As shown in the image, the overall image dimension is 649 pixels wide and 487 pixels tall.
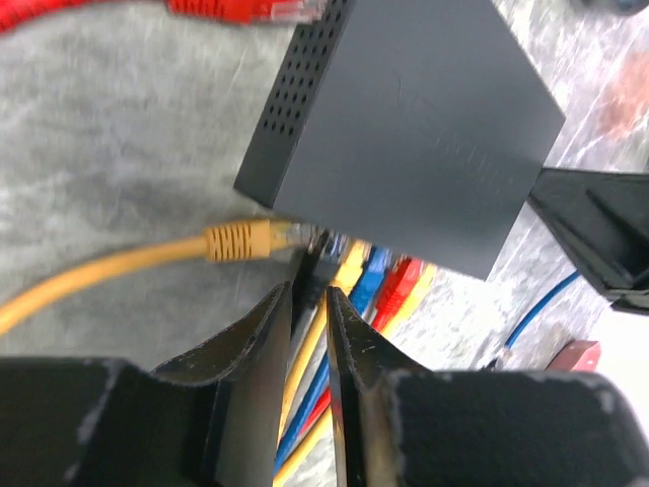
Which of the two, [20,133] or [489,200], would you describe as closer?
[20,133]

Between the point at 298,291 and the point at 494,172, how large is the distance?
108 mm

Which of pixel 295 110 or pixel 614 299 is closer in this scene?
pixel 295 110

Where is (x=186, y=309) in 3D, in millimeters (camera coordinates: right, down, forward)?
(-49, 23, 141)

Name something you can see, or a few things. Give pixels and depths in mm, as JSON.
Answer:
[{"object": "loose orange plug", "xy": [238, 240], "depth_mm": 131}, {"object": "black plug", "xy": [309, 266], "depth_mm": 154}]

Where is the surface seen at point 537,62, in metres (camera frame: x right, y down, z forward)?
(0.122, -0.105, 0.223)

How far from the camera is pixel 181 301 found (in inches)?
5.43

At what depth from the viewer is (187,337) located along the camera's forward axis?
145 mm

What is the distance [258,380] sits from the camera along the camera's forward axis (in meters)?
0.083

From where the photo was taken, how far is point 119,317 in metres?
0.126

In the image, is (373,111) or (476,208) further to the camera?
(476,208)

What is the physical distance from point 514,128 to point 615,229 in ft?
0.272

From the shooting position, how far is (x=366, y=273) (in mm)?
167

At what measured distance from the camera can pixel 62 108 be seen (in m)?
0.097

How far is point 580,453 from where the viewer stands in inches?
1.15

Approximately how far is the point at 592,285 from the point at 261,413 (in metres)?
0.222

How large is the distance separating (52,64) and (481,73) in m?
0.141

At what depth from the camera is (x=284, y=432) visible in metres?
0.190
